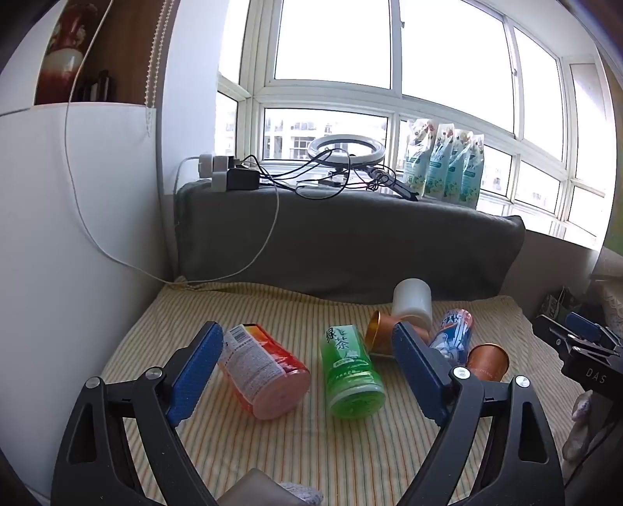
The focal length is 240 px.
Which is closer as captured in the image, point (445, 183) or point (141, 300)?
point (141, 300)

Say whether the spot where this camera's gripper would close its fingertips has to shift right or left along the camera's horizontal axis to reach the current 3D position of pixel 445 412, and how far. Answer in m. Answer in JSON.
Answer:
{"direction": "right", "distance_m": 0.044}

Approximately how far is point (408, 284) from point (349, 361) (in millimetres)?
203

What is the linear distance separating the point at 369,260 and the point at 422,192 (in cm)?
28.7

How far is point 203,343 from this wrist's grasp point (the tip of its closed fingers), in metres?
0.060

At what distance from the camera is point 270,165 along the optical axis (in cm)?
106.3

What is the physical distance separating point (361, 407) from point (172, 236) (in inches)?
19.67

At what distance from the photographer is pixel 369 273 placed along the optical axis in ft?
1.569

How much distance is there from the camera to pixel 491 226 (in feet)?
1.432

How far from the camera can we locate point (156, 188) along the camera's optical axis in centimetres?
43.5

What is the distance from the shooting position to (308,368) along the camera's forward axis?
31.2 centimetres

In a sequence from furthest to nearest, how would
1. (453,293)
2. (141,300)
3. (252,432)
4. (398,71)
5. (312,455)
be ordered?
(398,71) → (453,293) → (141,300) → (252,432) → (312,455)

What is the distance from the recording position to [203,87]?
1.678ft

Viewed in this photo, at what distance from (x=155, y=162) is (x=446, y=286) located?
0.711m

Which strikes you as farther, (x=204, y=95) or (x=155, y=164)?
(x=204, y=95)

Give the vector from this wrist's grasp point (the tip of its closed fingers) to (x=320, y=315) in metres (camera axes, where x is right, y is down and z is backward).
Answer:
(0.023, 0.068, -0.293)

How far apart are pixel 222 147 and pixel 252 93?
35.1 cm

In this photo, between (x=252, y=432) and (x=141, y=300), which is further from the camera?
(x=141, y=300)

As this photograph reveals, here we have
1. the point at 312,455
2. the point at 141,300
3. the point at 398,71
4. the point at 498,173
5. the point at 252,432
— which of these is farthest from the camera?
the point at 498,173

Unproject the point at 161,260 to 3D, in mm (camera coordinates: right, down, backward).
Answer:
(-337, 6, -480)

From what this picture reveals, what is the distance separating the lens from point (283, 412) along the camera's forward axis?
0.772 feet

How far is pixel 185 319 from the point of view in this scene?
0.374m

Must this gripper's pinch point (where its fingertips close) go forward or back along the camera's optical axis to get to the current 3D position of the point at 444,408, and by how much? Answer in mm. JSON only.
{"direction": "back", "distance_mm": 74}

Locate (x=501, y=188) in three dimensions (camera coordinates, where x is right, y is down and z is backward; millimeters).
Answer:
(1253, -453, -1119)

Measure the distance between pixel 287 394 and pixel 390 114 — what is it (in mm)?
1242

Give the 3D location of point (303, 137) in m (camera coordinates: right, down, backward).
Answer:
(-0.020, -0.619, -1.120)

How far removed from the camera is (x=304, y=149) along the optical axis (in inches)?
45.05
